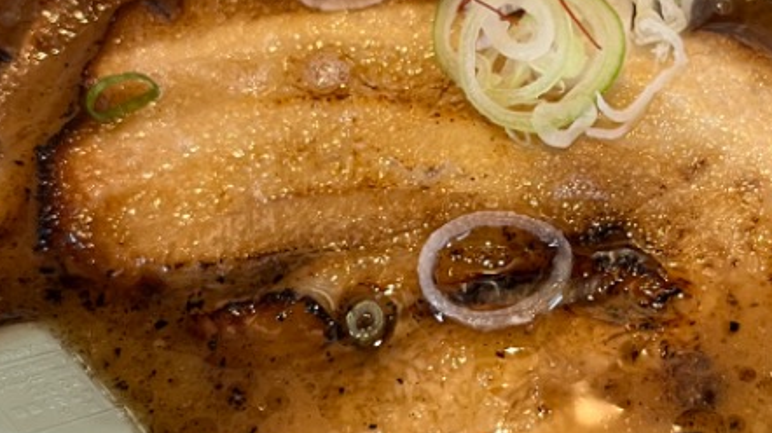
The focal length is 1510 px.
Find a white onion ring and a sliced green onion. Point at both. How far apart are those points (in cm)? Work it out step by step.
White onion ring: at (507, 311), depth ≈ 20.4 cm
Sliced green onion: at (533, 49), depth ≈ 20.6 cm
Offset across the image ≈ 3.5 cm
Depth offset = 20.6 − 20.4 = 0.2 cm
Straight-line distance = √(offset across the image² + depth offset²) = √(3.5² + 0.2²) = 3.5 cm
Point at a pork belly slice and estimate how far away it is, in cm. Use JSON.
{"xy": [400, 149], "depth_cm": 21.1}
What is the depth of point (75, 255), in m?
0.211
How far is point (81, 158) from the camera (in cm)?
21.0
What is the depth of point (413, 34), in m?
0.211
